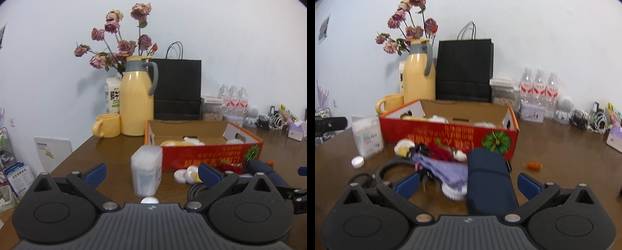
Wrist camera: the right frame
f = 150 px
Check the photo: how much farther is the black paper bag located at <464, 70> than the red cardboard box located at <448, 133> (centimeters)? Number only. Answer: 32.6
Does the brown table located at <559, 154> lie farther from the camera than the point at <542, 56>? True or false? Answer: False
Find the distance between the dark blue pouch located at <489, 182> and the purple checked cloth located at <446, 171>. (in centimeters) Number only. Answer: 6.2
